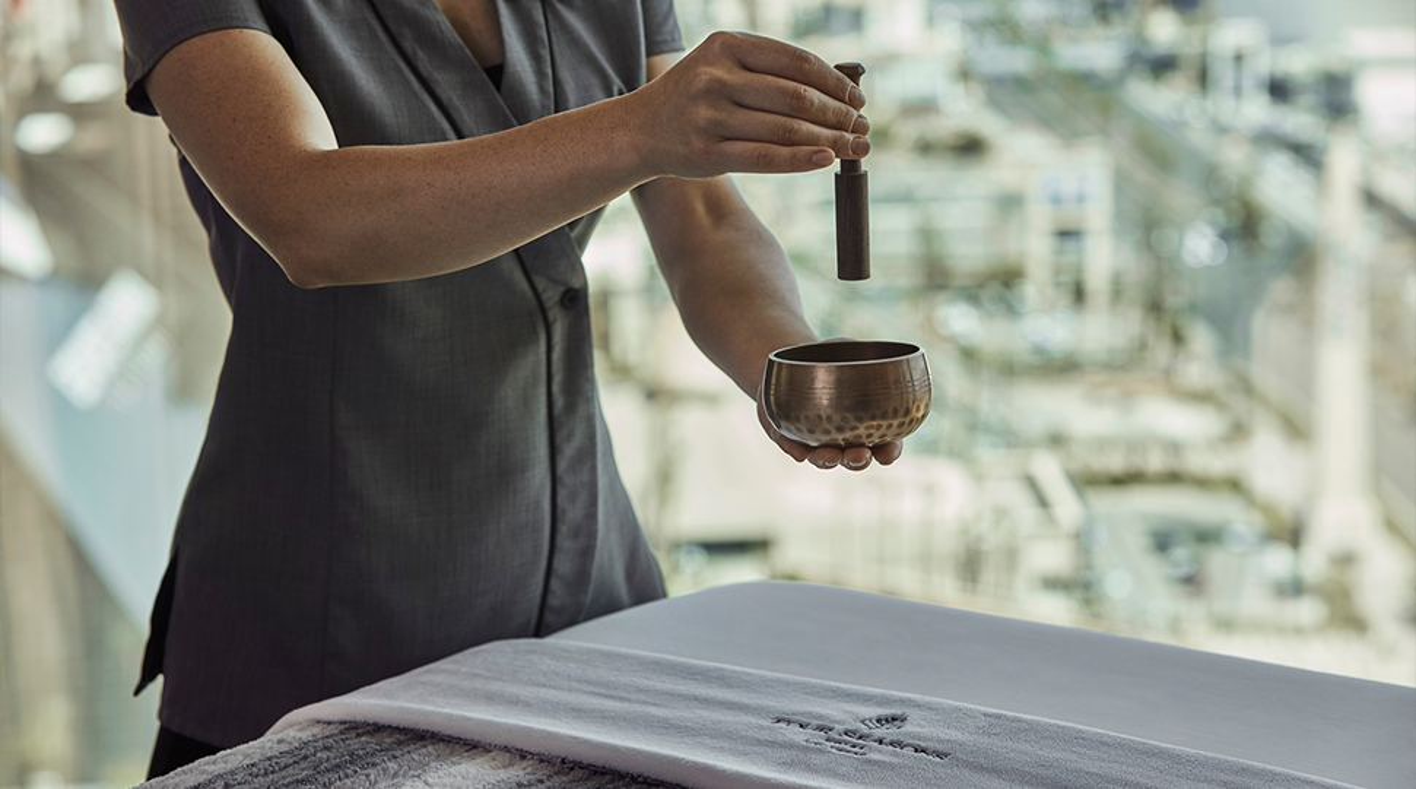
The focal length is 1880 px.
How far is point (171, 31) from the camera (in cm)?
126.3
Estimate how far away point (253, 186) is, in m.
1.224
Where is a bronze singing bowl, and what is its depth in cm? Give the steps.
Location: (847, 392)
Opposite edges: (762, 395), (932, 390)
Span in pixels = sqrt((932 - 762)^2 + (395 - 390)^2) = 170 px
True span: about 11.0 cm
Depth = focal length * true span / span in pixels = 1880 * 11.0 / 170 = 121.6 cm
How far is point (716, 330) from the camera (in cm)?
149.8
